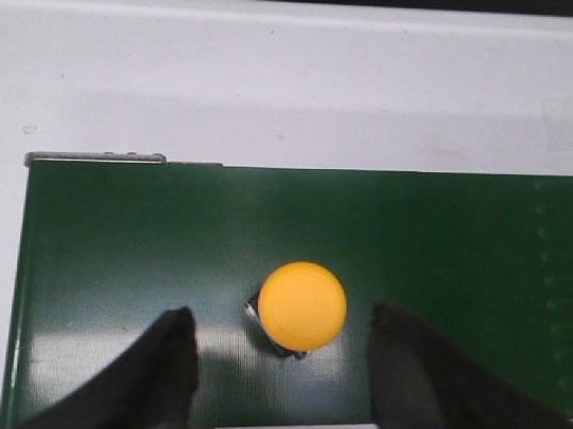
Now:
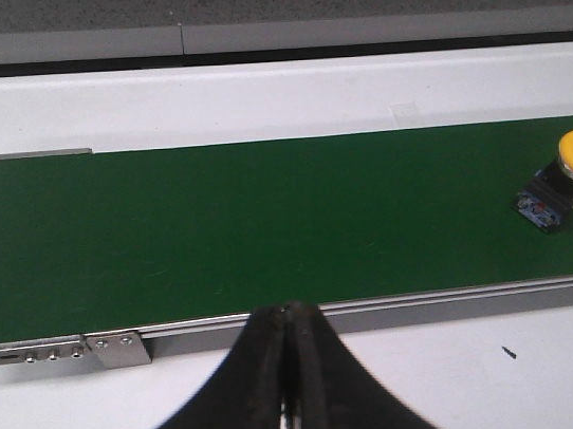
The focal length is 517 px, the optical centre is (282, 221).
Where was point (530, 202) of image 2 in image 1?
out of view
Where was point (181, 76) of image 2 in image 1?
[273, 17]
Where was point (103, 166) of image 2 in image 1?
[178, 185]
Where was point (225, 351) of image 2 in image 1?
hidden
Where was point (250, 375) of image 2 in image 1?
on the gripper
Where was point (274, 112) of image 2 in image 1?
[389, 89]
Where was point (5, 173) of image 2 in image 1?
[51, 181]
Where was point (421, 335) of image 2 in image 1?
hidden
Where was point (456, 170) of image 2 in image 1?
out of view
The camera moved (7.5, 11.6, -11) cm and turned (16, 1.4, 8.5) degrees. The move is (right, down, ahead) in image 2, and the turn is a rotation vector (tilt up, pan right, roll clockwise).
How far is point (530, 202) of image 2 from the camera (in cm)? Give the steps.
In image 1: out of view, so can't triangulate
Estimated depth ≈ 39.5 cm
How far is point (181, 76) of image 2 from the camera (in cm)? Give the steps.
In image 1: (273, 17)
Lens distortion: small
Without the rotation = (273, 17) rotated by (-16, -1.4, -8.5) degrees = (243, 174)
Shift in y = 174 − 76 = 98 px
Pixels from centre = 174 − 221 = -47 px
Depth = (focal length × move down − pixels from centre × move ahead) / shift = (517 × 11.6 − (-47) × (-11)) / 98 = (5997.2 − 517) / 98 = 5480.2 / 98 = 55.9 cm
